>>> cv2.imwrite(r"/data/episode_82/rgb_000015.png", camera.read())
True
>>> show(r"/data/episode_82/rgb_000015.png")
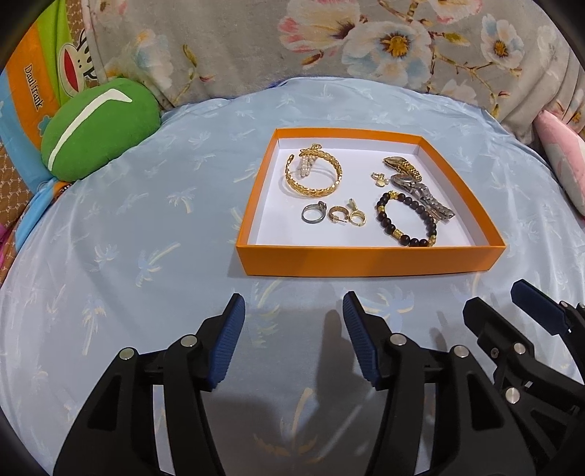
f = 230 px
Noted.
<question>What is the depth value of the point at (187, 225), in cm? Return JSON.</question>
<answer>{"result_cm": 19.9}</answer>
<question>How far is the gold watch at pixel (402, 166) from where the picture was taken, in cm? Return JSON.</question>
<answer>{"result_cm": 23.4}</answer>
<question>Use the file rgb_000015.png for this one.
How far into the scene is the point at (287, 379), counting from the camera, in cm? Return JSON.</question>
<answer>{"result_cm": 10.6}</answer>
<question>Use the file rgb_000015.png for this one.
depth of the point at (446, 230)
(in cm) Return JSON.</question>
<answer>{"result_cm": 17.5}</answer>
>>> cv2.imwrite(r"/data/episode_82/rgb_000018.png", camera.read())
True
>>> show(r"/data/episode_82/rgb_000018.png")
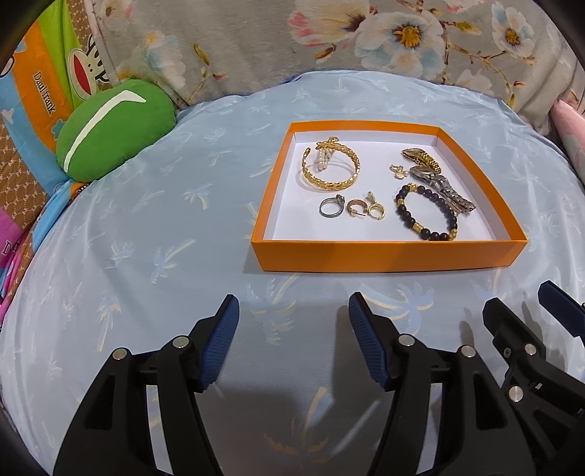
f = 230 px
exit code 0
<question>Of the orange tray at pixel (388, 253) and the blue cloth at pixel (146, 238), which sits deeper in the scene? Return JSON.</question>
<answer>{"result": "blue cloth"}</answer>
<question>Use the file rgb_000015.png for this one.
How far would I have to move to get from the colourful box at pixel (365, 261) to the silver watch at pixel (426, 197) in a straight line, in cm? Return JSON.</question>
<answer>{"result_cm": 12.2}</answer>
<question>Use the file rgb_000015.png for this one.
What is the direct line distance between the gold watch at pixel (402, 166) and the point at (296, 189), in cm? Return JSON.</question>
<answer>{"result_cm": 13.4}</answer>
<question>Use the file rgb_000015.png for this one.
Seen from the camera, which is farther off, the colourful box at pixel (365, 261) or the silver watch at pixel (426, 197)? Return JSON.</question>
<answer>{"result": "silver watch"}</answer>
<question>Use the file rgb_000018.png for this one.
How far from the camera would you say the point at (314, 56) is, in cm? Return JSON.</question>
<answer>{"result_cm": 38.9}</answer>
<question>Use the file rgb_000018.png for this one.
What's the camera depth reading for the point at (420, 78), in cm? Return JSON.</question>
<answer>{"result_cm": 37.3}</answer>
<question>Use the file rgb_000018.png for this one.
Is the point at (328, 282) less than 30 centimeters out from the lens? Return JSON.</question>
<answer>{"result": true}</answer>
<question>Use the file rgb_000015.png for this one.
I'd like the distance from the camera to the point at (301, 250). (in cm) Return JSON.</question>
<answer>{"result_cm": 13.1}</answer>
